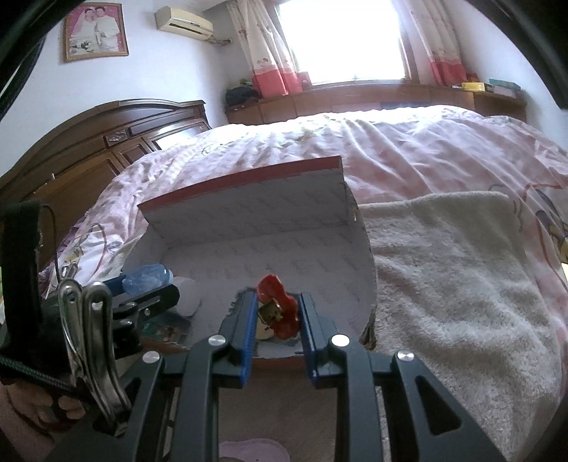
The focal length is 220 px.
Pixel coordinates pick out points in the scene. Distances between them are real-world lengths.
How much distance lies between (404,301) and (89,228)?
722 mm

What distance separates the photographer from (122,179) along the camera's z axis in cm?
59.0

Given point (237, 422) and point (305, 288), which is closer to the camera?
point (237, 422)

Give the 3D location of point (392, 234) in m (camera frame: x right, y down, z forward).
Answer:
(0.129, -0.009, 0.214)

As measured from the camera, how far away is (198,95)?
1641mm

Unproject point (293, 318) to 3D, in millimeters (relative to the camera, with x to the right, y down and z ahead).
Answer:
(10, 41, 112)

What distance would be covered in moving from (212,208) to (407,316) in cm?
23.7

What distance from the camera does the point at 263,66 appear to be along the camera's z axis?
1837 millimetres

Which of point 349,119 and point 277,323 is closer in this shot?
point 277,323

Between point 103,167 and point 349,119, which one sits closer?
point 349,119

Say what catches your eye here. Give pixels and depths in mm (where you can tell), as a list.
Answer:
- red clip [279, 302]: 116 mm
- cream towel [461, 269]

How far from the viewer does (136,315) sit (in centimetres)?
11.3

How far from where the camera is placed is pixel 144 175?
64.0cm

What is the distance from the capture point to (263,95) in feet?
6.689

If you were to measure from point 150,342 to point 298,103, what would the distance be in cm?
238.3

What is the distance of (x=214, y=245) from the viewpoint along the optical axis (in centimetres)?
29.1

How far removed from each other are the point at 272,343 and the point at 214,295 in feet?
0.331

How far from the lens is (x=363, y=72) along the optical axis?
1864mm
